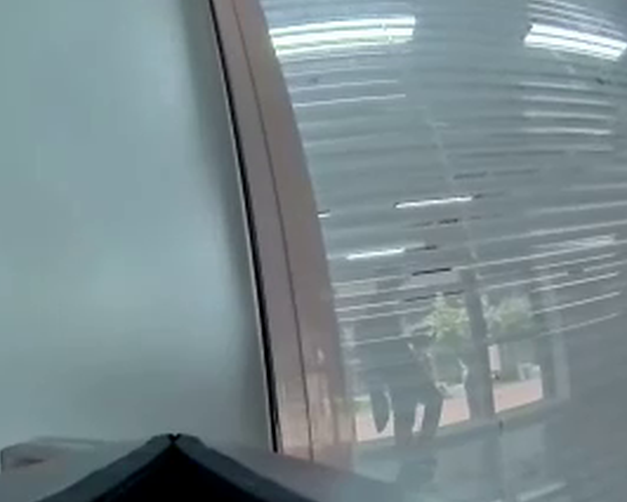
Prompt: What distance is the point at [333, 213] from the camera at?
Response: Approximately 35.3 cm.

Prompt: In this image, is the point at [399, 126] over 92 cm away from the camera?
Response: Nope.

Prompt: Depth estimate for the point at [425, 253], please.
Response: Approximately 36.1 cm.

